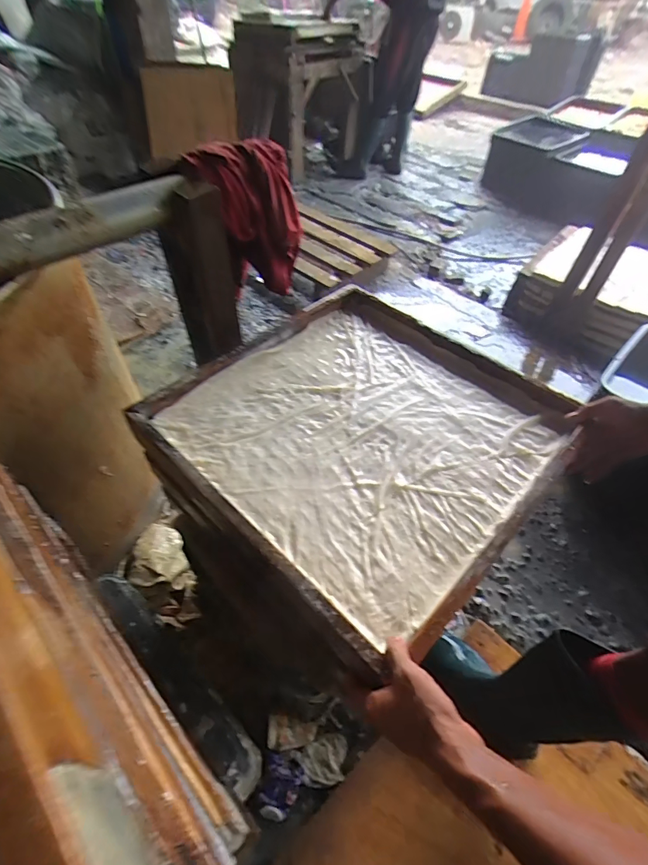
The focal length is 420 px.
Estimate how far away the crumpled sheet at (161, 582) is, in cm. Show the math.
Opposite edges: (136, 541), (200, 616)
Actual size ≈ 23.3 cm
Size in pixels = √((200 − 136)² + (616 − 541)²) = 99 px
Depth = focal length × actual size / size in pixels = 420 × 23.3 / 99 = 98.8 cm
